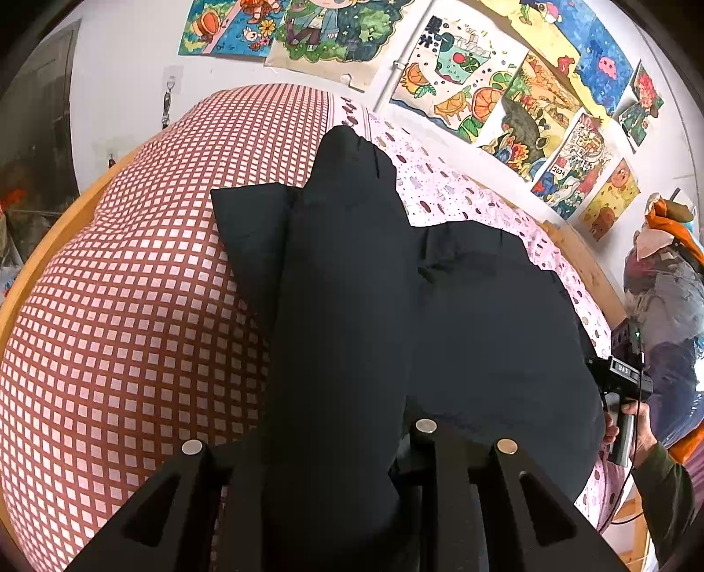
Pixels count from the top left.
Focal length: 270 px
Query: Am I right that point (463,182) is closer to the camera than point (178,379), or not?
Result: no
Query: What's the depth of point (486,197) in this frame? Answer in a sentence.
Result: As far as I can tell, point (486,197) is 50.6 cm from the camera.
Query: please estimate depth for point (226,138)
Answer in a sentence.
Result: In camera coordinates, point (226,138) has a depth of 21.3 cm.
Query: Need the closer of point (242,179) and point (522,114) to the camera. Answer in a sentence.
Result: Out of point (242,179) and point (522,114), closest to the camera is point (242,179).
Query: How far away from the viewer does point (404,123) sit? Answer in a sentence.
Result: Along the camera's viewing axis, point (404,123) is 55.5 cm out.
